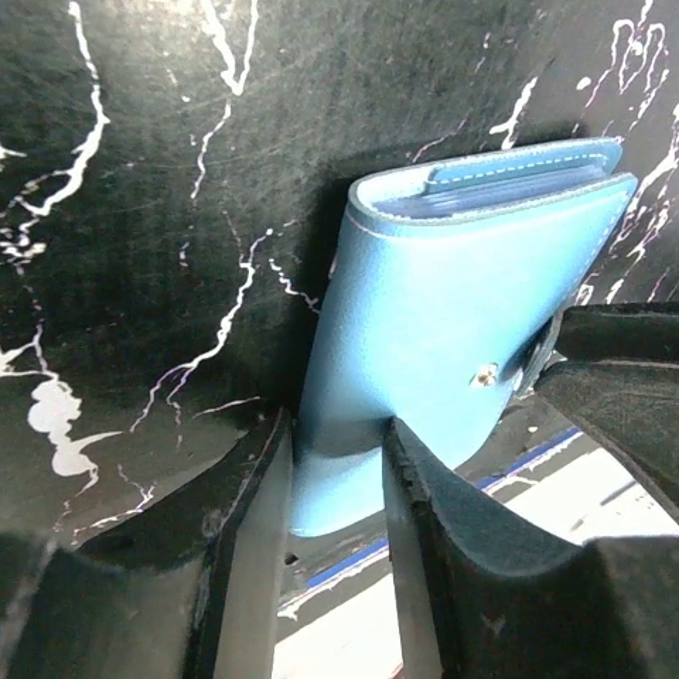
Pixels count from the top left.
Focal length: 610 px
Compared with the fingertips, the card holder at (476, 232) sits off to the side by 1in to the right.
